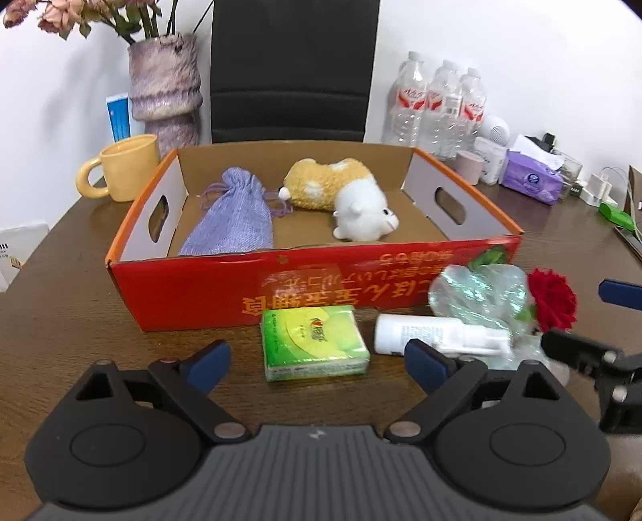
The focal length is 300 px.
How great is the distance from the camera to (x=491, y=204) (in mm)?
257

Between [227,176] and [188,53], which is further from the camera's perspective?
[188,53]

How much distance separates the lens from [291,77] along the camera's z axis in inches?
15.29

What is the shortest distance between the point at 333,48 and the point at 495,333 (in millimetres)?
429

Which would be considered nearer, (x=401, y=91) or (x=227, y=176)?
(x=227, y=176)

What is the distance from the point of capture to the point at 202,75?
0.45 metres

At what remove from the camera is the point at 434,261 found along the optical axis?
208 mm

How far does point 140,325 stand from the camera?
195mm

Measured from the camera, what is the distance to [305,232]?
316 mm

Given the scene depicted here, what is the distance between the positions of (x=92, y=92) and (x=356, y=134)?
57.6 cm

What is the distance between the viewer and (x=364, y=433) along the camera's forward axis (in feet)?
0.19

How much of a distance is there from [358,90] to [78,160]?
0.65m

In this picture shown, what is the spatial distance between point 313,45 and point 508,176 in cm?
43.9

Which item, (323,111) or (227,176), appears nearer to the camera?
(227,176)

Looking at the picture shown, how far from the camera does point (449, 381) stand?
0.08 m

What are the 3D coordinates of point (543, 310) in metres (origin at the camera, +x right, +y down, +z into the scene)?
(0.162, 0.030, 0.171)

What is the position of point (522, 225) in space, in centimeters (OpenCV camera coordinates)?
(32.2, -6.9, 39.3)

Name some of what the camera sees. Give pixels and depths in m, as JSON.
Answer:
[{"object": "red cardboard box", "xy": [321, 279], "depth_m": 0.199}, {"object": "brown wooden table", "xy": [80, 320], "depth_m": 0.202}]
